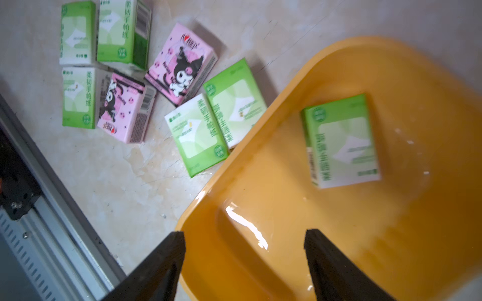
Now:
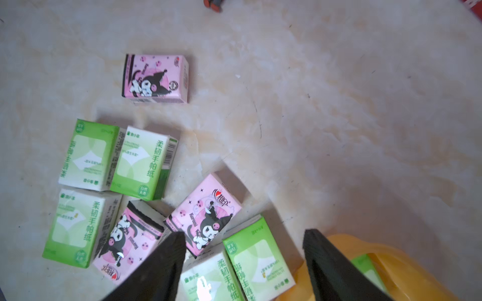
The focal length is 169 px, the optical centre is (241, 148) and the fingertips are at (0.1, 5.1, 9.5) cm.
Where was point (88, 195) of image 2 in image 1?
[82, 67]
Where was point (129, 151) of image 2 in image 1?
[105, 18]
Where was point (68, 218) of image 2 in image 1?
[72, 90]
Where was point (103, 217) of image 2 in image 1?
[98, 88]
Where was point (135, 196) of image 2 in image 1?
[117, 60]
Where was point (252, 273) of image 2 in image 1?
[230, 113]
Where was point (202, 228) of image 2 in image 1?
[176, 75]
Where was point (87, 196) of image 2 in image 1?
[81, 68]
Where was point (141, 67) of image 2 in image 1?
out of view
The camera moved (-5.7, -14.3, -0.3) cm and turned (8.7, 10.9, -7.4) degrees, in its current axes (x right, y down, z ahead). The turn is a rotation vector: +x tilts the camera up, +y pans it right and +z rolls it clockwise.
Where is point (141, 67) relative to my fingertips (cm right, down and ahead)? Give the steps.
Match in image 1: out of view, so can't triangulate
Depth by eye ≈ 21.3 cm
Right of the camera ≈ -12.6 cm
Down from the camera ≈ -9.6 cm
From the fingertips = (right, down, depth) − fingertips = (-12.6, -9.6, 21.3) − (0.1, 5.1, 9.5) = (-12.7, -14.7, 11.8) cm
Between the fingers? no
